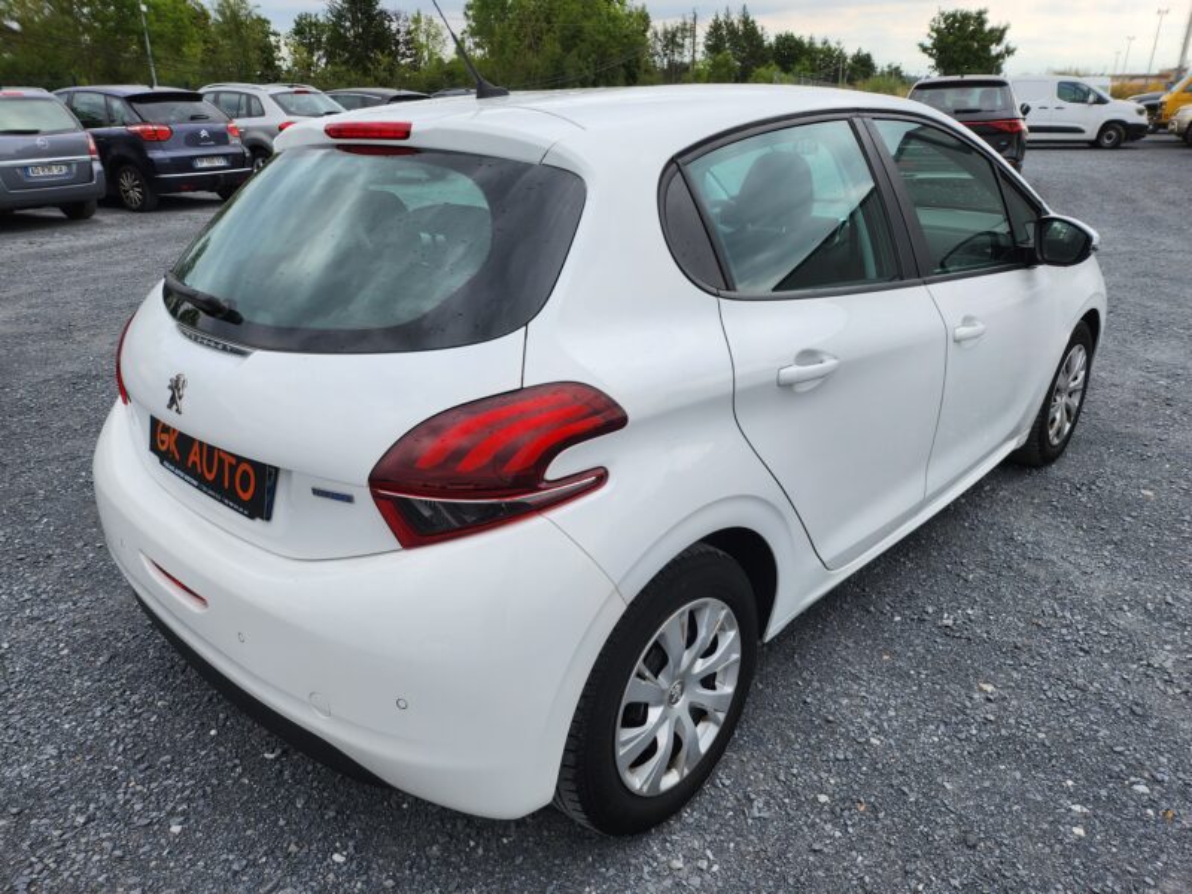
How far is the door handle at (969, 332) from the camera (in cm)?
210.6
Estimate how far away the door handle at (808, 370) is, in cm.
152.6
